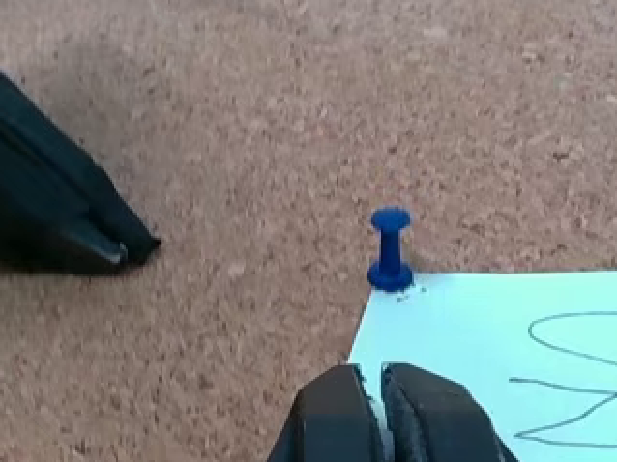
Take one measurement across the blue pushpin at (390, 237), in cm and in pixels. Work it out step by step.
Real span ~ 1.4 cm
Edges: (390, 207), (390, 292)
Span in the image = 292 - 207 = 85 px
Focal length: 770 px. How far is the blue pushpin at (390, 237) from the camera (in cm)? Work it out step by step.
Distance from the camera = focal length * real span / span in the image = 770 * 1.4 / 85 = 12.7 cm
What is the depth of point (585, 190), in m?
0.139
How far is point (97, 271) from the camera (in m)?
0.141
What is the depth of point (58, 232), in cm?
13.4
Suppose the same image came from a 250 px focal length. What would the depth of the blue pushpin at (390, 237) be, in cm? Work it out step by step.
Distance from the camera = focal length * real span / span in the image = 250 * 1.4 / 85 = 4.1 cm
